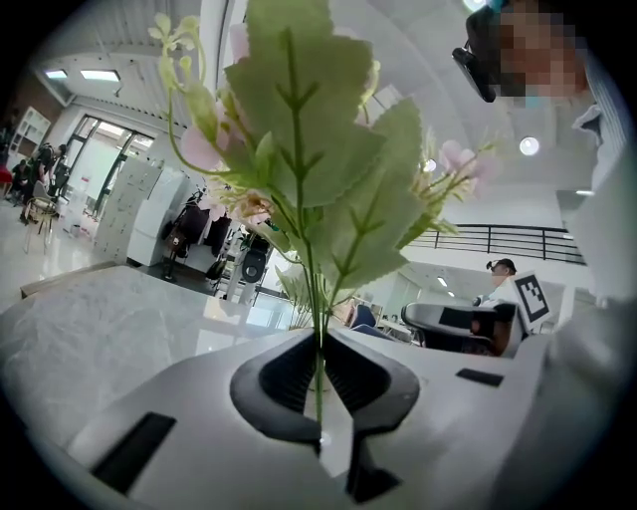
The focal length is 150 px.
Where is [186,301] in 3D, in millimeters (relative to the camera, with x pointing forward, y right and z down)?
(474, -536, 183)

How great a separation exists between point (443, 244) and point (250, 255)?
609.3cm

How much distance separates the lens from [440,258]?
4.551 meters

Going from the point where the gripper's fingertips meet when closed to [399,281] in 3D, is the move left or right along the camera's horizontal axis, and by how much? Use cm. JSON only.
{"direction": "right", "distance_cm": 320.4}

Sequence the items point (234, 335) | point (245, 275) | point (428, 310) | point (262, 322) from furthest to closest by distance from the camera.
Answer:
1. point (245, 275)
2. point (262, 322)
3. point (234, 335)
4. point (428, 310)

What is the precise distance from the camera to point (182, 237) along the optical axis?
1869 millimetres

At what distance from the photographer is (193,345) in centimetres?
29.6

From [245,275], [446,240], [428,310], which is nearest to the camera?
[428,310]

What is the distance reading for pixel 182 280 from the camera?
204.9 cm

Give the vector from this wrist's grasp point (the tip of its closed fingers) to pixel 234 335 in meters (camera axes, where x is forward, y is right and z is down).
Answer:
(0.330, -0.301, 0.219)

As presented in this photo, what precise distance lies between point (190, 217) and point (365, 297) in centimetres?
487.3

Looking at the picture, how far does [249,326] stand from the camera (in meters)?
0.545

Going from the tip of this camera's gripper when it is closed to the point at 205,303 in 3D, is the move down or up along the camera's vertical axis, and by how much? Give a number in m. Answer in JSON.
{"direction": "down", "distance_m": 0.153}

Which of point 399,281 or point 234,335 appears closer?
point 234,335

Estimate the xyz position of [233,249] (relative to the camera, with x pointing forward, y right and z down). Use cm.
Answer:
(247.3, -155.0, -11.1)

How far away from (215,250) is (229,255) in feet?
1.580

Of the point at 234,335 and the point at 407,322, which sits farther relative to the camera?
the point at 234,335

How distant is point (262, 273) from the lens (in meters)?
2.100

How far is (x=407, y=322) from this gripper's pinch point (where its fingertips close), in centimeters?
10.6

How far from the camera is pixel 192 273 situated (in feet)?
7.740

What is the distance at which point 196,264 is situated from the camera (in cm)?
236.7

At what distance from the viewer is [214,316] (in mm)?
489

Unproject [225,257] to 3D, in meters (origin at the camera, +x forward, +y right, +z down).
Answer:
(2.582, -1.795, 0.033)

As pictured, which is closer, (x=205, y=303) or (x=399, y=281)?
(x=205, y=303)

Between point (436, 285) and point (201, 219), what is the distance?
26.004 ft

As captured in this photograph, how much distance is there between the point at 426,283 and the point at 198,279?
7.647 metres

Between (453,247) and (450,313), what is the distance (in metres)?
6.290
